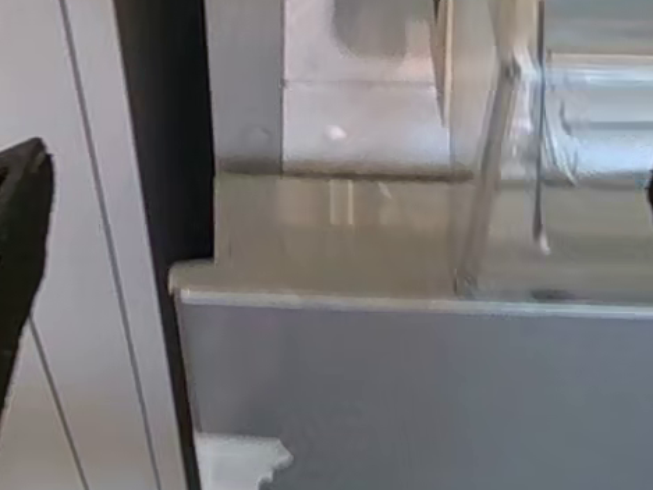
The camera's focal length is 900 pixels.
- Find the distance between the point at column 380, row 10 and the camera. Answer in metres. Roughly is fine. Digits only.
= 0.29
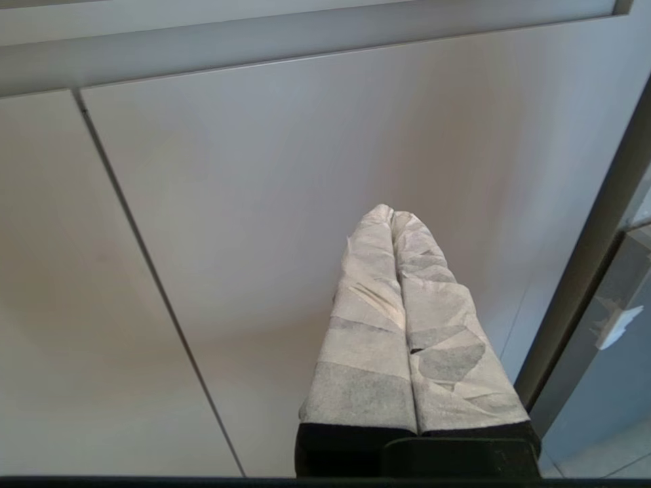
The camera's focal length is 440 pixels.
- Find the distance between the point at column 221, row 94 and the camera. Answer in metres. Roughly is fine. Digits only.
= 0.29
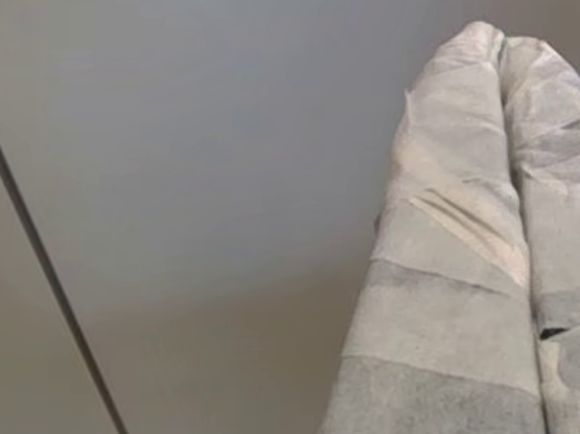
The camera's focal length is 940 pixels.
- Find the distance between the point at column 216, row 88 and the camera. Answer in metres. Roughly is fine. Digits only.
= 0.38
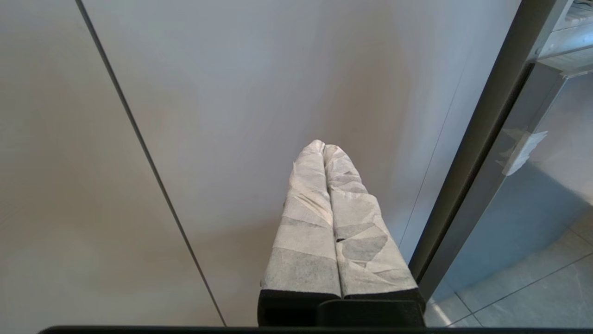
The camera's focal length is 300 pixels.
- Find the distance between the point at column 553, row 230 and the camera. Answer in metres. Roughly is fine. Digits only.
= 0.93
